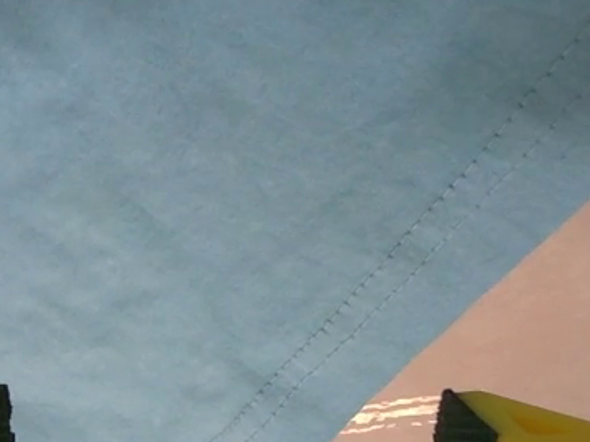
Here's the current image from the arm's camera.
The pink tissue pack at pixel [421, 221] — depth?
I don't see the pink tissue pack anywhere in the frame.

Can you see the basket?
nope

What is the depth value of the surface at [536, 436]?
0.080 m

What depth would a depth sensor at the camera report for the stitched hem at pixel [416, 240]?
0.144 m

